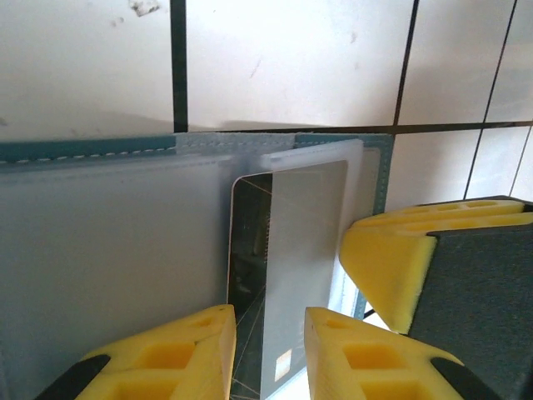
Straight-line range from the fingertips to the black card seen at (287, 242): 3 centimeters.
